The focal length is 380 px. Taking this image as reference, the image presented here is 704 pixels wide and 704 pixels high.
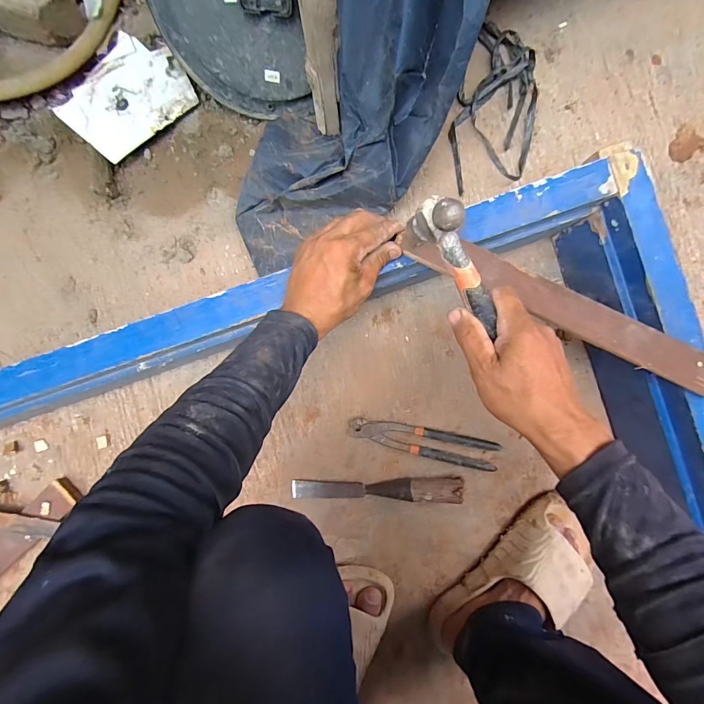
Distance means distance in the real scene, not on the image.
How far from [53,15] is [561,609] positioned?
1.007m

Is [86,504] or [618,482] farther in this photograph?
[618,482]

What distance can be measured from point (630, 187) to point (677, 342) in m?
0.179

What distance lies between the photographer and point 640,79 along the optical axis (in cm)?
56.0

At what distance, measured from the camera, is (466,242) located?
407 millimetres

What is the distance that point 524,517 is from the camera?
0.564 meters

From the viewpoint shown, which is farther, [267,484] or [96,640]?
[267,484]

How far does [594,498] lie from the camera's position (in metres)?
0.282

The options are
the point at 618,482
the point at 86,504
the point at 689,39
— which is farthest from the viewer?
the point at 689,39

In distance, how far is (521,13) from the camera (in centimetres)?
55.6

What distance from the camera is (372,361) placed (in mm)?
571

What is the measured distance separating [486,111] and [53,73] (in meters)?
0.614

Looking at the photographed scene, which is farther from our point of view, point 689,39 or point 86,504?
point 689,39

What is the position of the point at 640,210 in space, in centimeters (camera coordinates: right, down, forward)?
(32.3, -15.8, 42.7)

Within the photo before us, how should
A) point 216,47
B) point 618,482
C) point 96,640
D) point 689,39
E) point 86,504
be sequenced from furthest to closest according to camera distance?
point 689,39
point 216,47
point 618,482
point 86,504
point 96,640

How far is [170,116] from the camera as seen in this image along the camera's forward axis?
54.1cm

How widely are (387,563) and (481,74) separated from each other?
732 millimetres

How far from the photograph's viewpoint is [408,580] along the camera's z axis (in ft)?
1.889

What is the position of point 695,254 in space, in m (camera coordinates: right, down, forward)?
(0.511, -0.145, 0.567)

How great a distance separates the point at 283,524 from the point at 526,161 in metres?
0.583

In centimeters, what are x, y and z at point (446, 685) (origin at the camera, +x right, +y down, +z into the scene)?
(14.3, 50.5, 57.8)

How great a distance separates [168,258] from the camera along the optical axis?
569 mm

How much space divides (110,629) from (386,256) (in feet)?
1.176
